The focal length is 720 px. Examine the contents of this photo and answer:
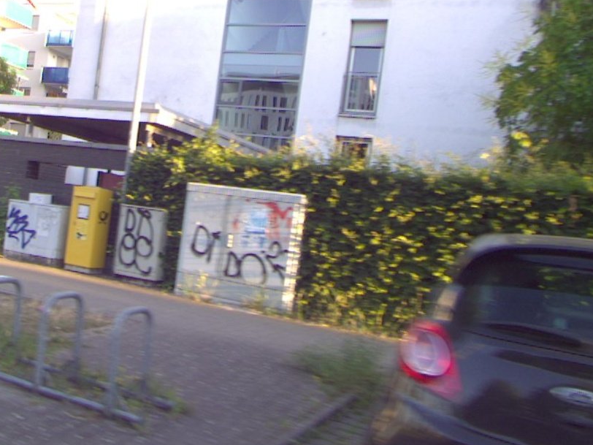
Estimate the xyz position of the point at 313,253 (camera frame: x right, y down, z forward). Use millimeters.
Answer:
(185, 378, 9516)

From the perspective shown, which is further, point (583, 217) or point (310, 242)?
point (310, 242)

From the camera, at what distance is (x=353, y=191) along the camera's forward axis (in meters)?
9.49

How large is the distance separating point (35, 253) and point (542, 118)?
822cm

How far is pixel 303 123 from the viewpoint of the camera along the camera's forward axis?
18.2 meters

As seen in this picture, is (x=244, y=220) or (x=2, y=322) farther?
(x=244, y=220)

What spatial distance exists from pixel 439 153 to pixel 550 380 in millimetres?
14682

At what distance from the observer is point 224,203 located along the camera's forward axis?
9.80 m

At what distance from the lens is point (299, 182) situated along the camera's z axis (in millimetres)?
9713

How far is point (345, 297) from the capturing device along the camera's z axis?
925cm

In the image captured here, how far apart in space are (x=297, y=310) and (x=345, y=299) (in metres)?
0.69

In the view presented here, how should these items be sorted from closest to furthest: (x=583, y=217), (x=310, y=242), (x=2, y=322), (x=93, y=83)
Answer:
(x=2, y=322) < (x=583, y=217) < (x=310, y=242) < (x=93, y=83)

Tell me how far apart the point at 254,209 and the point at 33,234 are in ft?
13.2

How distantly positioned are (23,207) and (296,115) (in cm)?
1095

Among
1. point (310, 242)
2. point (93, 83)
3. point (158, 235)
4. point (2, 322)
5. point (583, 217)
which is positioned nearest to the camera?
point (2, 322)

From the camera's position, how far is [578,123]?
46.8 feet

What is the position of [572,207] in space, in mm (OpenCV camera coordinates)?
(2938, -154, 8574)

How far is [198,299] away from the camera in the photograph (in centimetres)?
971

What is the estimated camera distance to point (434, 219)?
905 cm

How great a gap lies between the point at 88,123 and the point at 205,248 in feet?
12.6

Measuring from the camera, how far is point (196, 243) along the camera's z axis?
9803 millimetres

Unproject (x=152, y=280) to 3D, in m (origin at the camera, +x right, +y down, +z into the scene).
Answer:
(-2.08, 0.81, 10.22)

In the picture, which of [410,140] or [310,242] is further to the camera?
[410,140]
